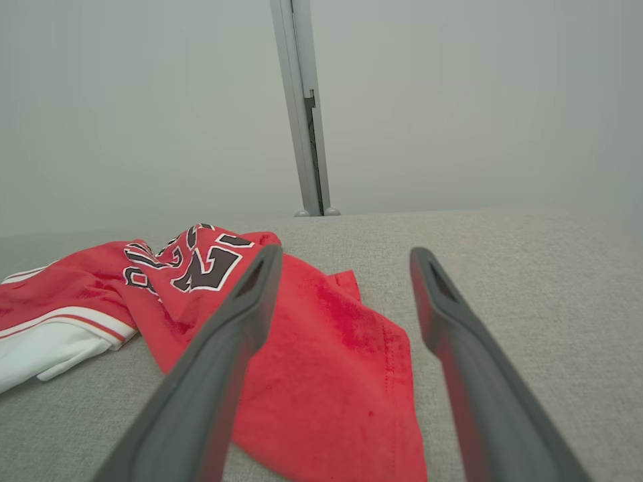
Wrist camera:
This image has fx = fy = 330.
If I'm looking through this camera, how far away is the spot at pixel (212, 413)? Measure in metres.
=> 0.062 metres.
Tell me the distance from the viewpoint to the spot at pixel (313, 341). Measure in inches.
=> 8.3 inches.
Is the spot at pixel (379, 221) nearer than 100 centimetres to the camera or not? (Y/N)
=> Y.
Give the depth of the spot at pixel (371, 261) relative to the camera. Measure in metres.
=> 0.338 metres.
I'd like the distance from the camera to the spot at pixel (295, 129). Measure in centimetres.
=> 69.4 centimetres.
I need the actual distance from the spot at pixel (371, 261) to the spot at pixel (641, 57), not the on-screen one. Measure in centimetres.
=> 65.4 centimetres.
